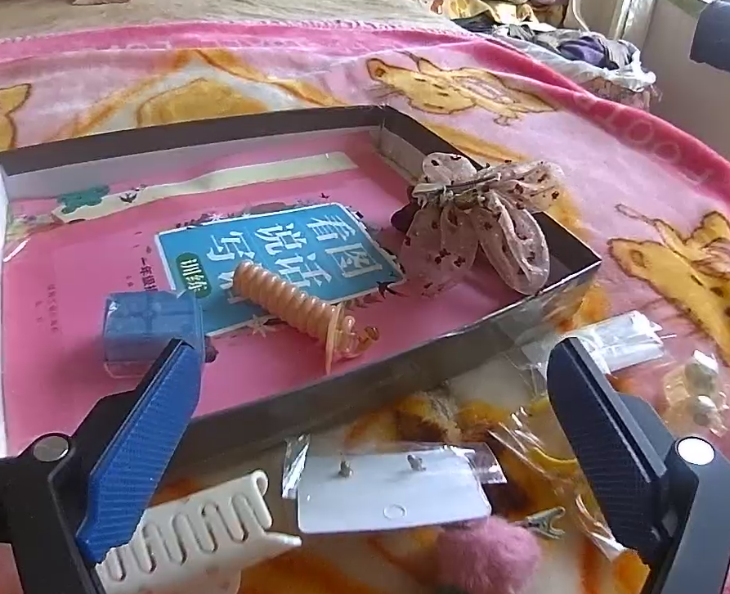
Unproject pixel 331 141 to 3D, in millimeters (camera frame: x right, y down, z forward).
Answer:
(-26, -120, 380)

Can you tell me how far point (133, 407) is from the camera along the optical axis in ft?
0.286

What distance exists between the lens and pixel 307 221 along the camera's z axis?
30.5cm

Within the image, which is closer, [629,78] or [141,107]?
[141,107]

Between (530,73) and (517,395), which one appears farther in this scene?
(530,73)

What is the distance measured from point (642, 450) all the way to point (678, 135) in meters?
0.569

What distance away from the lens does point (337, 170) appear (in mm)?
365

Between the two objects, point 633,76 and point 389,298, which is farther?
point 633,76

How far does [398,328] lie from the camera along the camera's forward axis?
0.825ft

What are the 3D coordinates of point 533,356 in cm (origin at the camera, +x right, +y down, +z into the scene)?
(8.6, 3.2, 24.8)

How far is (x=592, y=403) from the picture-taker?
0.092 metres

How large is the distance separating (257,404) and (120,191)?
0.215 m

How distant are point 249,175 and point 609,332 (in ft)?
0.832

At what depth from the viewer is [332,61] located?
566 millimetres

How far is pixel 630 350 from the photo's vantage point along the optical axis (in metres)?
0.237

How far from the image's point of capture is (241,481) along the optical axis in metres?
0.145

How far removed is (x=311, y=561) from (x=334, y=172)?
0.273m

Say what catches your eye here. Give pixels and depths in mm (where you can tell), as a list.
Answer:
- small blue case (147, 330): 193 mm
- pink felt ball (485, 563): 145 mm
- clear bag (391, 494)
- orange spiral clip (288, 306): 232 mm
- white comb (191, 538): 130 mm
- spotted sheer bow (476, 219): 245 mm
